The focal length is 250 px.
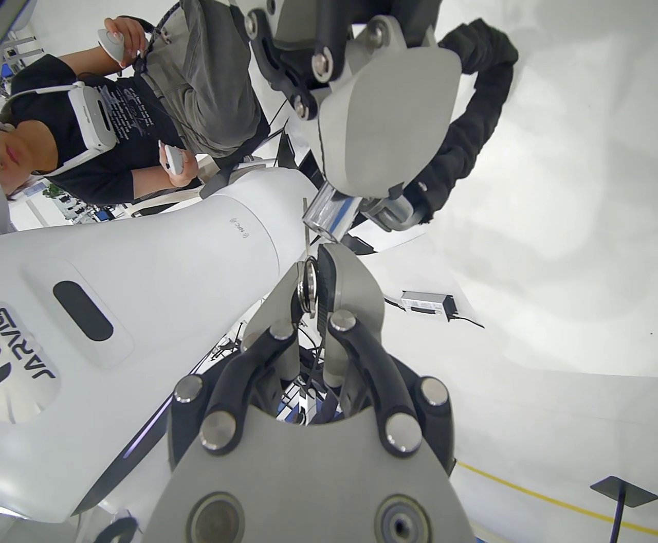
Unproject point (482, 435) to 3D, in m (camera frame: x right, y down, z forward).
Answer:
(1.321, 1.376, 1.845)

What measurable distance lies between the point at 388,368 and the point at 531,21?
341 millimetres

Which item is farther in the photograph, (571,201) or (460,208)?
(460,208)

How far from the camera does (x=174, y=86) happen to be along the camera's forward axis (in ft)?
2.285

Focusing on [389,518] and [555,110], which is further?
[555,110]

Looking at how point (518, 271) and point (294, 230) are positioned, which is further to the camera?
point (294, 230)

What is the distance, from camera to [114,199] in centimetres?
68.9

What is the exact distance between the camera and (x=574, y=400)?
3.648 ft

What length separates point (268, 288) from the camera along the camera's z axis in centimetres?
46.2

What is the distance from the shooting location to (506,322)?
0.410 metres

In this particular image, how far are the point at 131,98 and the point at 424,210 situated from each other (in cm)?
93.7

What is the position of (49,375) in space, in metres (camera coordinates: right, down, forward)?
(-0.215, 0.089, 0.181)

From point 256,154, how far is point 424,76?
126.8cm

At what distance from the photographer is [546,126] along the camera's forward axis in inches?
9.32

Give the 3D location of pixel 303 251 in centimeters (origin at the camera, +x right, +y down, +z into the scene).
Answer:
(-3.1, -2.4, 48.3)

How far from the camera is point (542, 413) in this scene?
1.304 meters

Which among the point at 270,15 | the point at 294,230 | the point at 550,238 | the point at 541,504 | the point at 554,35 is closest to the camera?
the point at 270,15

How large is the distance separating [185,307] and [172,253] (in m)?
0.076

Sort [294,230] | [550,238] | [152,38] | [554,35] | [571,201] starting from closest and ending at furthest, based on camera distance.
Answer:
[554,35]
[571,201]
[550,238]
[294,230]
[152,38]

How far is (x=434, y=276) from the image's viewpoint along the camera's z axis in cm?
125.1

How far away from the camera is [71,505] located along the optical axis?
189 millimetres

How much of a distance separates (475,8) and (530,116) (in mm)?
124

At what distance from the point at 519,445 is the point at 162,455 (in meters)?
2.364
